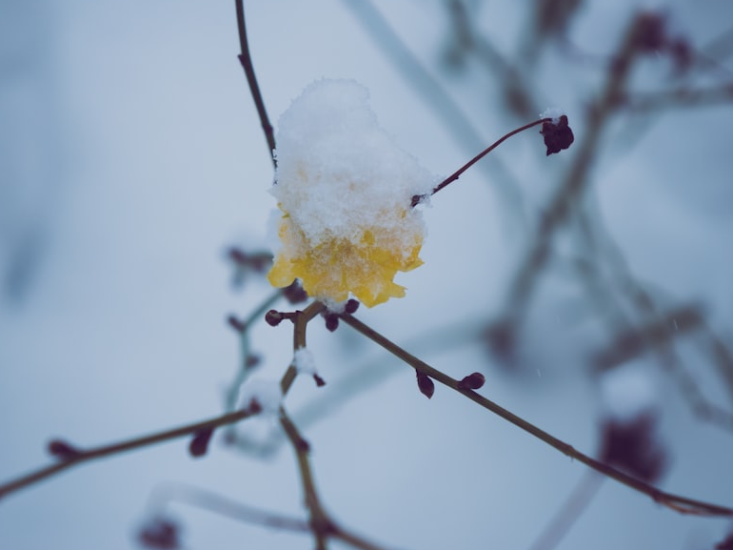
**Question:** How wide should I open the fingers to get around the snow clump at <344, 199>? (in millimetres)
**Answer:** 34 mm

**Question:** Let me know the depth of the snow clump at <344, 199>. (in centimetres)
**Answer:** 12.9 cm

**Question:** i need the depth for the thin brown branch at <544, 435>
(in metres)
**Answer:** 0.137 m

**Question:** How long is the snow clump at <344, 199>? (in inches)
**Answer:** 1.9 in

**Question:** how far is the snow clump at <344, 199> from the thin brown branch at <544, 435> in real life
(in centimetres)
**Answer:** 7.0 cm

